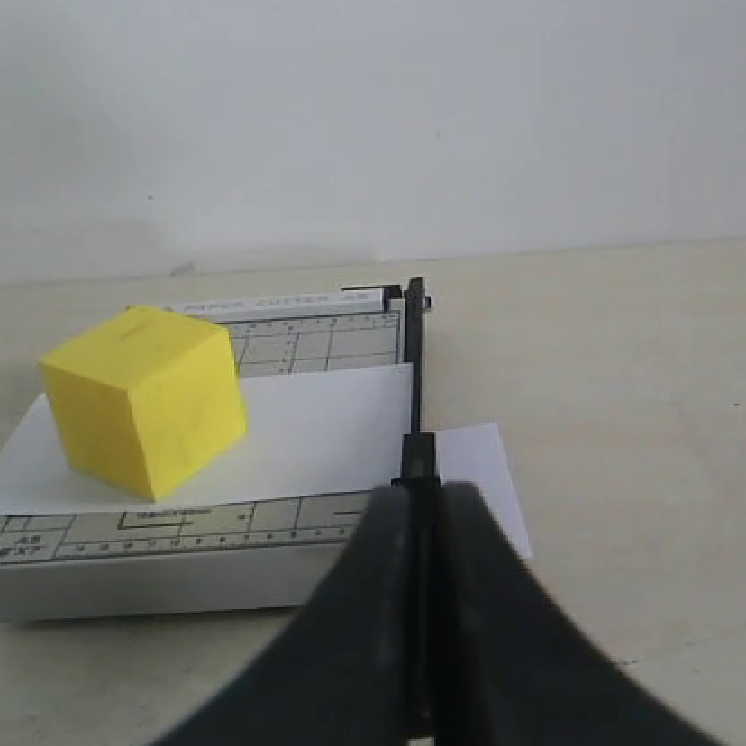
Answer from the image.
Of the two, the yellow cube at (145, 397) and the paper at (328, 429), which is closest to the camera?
The yellow cube.
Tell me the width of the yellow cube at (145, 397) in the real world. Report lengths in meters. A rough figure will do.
0.09 m.
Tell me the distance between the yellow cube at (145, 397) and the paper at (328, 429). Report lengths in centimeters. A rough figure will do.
10 cm.
